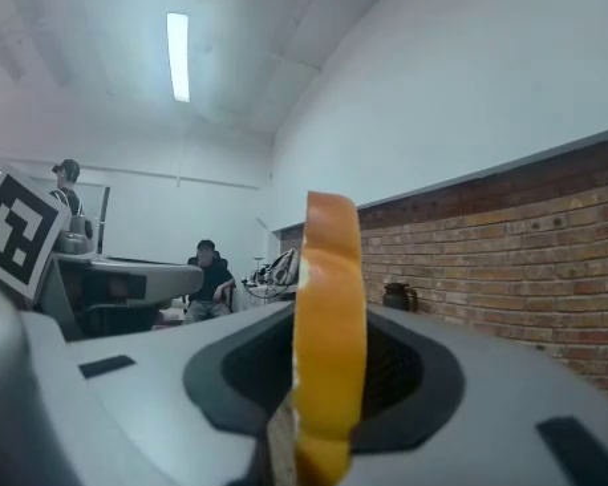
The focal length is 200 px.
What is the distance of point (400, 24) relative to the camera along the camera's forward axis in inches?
27.44

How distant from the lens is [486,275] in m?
0.63

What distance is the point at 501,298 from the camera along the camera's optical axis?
575 millimetres

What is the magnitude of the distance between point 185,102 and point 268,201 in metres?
1.88

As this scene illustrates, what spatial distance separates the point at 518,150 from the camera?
0.39 m

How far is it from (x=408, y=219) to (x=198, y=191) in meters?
2.77

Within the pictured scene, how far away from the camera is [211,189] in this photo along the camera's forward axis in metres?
2.79

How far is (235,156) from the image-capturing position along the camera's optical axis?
2906mm

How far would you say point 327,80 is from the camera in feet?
4.99

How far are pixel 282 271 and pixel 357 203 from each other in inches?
48.12

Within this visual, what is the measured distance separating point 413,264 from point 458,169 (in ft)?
1.82

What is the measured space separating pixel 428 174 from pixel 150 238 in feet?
10.41

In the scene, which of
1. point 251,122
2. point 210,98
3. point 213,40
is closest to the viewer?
point 213,40

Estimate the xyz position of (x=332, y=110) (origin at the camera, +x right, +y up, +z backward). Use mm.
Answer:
(216, 1100, -1443)

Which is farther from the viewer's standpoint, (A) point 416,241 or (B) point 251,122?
(B) point 251,122

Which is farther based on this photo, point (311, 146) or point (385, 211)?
point (311, 146)

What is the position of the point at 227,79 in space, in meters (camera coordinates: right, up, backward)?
(-0.955, 1.831, -1.821)

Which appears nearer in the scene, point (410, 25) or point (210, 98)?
point (410, 25)

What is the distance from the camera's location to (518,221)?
50.6 centimetres

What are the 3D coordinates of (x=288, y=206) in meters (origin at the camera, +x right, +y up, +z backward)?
(-0.184, 0.423, -2.340)

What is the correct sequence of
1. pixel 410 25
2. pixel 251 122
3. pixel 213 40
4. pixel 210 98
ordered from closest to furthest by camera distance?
1. pixel 410 25
2. pixel 213 40
3. pixel 210 98
4. pixel 251 122

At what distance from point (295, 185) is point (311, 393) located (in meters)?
2.20

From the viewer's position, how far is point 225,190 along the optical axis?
286.1cm
